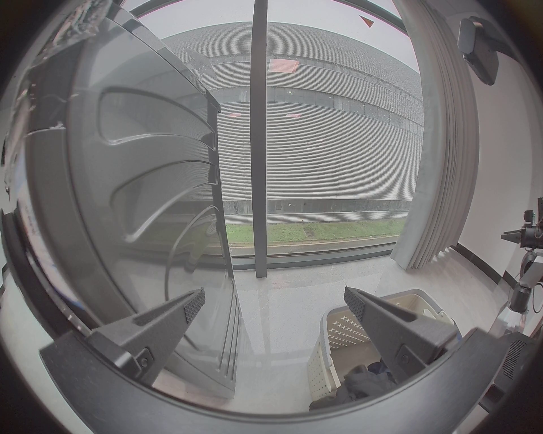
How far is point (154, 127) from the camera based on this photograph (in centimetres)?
11.5

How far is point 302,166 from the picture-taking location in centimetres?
79.1

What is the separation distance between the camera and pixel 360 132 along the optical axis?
28.30 inches

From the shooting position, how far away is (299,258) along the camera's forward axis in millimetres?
972

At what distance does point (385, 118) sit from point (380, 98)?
0.432 feet

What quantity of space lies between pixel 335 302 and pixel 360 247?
1.888 feet

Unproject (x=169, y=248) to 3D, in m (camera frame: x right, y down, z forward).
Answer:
(-0.124, 0.039, 0.156)

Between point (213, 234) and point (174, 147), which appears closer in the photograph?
point (174, 147)

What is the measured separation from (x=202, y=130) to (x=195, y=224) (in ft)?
0.593

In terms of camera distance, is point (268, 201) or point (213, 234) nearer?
point (213, 234)

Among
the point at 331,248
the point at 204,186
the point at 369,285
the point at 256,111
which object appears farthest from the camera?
the point at 331,248

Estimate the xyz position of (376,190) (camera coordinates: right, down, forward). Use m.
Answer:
(0.726, -0.180, 0.873)

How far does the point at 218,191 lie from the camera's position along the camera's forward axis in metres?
0.370

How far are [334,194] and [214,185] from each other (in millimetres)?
748

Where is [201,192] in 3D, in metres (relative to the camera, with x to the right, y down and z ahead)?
(-0.132, -0.047, 0.264)

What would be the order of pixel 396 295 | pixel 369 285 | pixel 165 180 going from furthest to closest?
pixel 369 285, pixel 396 295, pixel 165 180

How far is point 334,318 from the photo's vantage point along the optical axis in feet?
1.038

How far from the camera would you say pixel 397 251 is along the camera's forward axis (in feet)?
2.814

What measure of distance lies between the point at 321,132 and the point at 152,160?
0.824 meters

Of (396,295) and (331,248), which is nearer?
(396,295)

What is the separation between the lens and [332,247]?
40.47 inches

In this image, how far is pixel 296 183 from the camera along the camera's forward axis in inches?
32.61

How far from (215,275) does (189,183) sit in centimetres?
21.6
